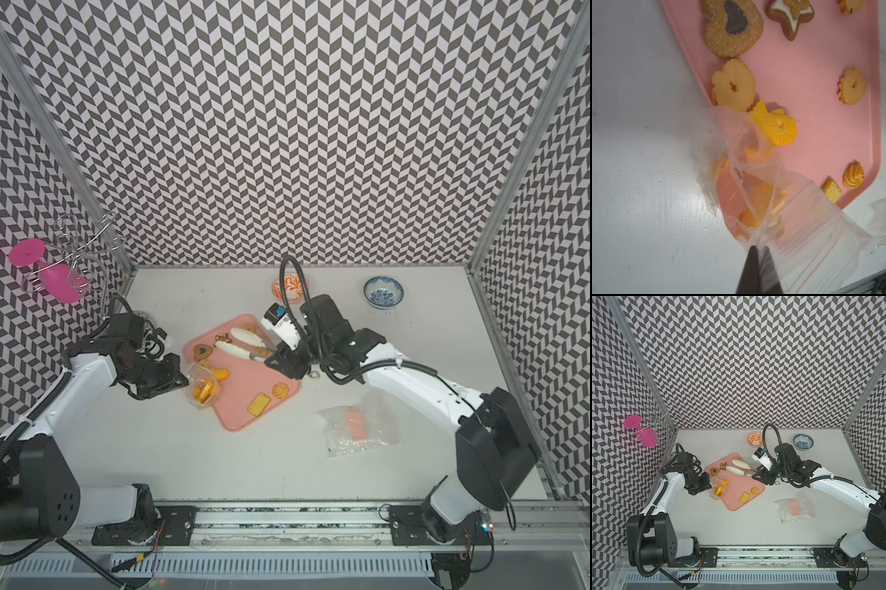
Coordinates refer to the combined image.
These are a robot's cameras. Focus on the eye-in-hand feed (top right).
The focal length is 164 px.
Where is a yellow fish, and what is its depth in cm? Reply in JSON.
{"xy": [779, 129], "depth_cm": 16.7}
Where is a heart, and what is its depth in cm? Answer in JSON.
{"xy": [731, 27], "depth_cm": 13.8}
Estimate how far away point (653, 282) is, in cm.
17.5
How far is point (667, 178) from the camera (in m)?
0.155
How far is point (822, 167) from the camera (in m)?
0.237
